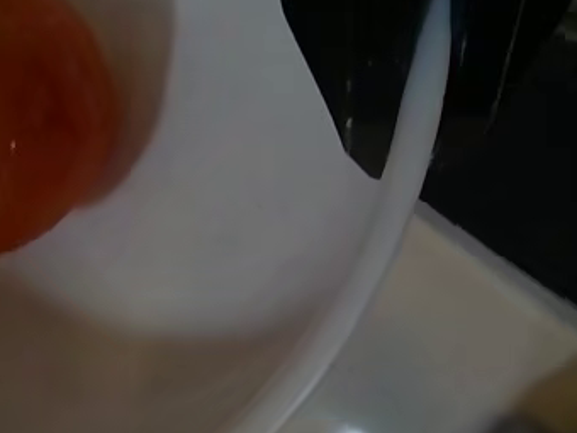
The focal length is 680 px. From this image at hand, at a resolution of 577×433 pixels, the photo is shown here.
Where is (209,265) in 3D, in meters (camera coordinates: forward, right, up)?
(0.135, -0.015, -0.010)

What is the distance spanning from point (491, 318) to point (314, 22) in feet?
1.728

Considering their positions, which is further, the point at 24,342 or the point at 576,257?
the point at 576,257

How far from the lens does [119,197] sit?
15.0 cm

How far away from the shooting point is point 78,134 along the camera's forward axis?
0.135 meters

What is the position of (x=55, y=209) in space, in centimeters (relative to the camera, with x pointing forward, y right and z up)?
(13.4, -4.5, 0.1)

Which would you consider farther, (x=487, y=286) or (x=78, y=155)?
(x=487, y=286)

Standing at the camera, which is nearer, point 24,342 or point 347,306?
point 347,306

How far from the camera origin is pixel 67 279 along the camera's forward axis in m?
0.151

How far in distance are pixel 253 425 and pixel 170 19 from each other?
3.71 inches

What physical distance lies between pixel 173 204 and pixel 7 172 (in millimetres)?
32

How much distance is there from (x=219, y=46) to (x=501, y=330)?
483 millimetres

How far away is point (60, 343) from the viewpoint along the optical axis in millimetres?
143

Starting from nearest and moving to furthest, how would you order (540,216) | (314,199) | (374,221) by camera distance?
(374,221) → (314,199) → (540,216)

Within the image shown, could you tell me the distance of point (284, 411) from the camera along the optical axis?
8.5 centimetres

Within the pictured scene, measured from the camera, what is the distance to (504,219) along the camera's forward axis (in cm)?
54.6

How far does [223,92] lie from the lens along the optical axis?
0.139 meters

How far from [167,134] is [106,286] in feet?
0.115

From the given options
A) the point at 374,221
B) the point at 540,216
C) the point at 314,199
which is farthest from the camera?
the point at 540,216

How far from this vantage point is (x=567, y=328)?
554 mm

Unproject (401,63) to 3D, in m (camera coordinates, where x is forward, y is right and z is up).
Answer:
(0.074, 0.013, 0.017)

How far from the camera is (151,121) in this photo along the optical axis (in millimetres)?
149
